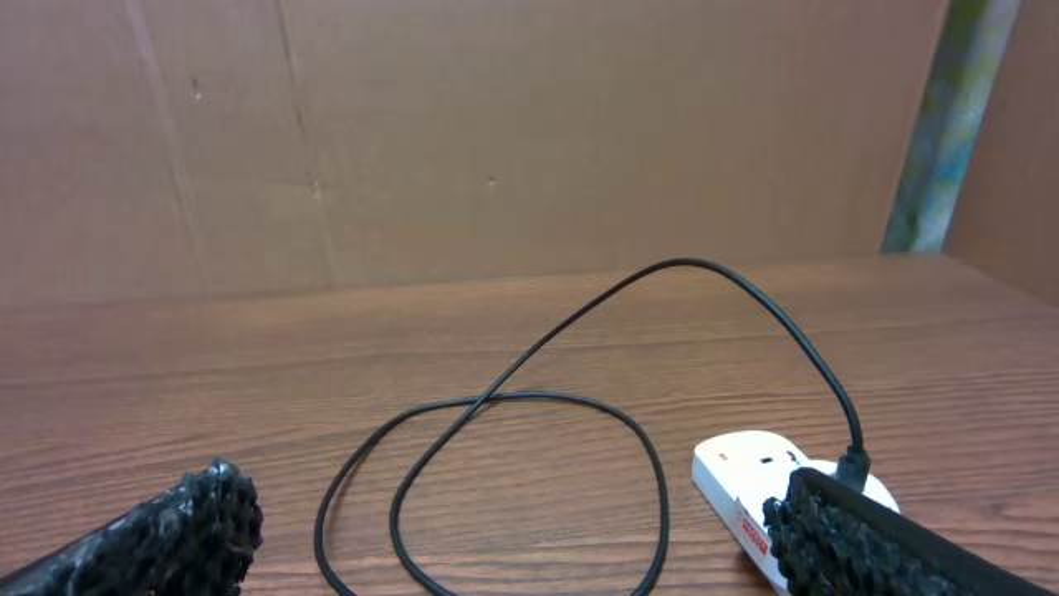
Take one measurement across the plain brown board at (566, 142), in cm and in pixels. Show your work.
True span ≈ 66.3 cm
Edge pixels: (313, 142), (905, 142)
Span in pixels = 905 - 313 = 592 px
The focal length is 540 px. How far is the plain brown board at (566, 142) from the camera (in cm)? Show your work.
Depth = focal length * true span / span in pixels = 540 * 66.3 / 592 = 60.5 cm
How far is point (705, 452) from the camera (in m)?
0.329
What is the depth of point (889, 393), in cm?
41.3
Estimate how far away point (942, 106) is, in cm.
59.5
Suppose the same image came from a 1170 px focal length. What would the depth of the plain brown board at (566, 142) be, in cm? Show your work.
Depth = focal length * true span / span in pixels = 1170 * 66.3 / 592 = 131.0 cm
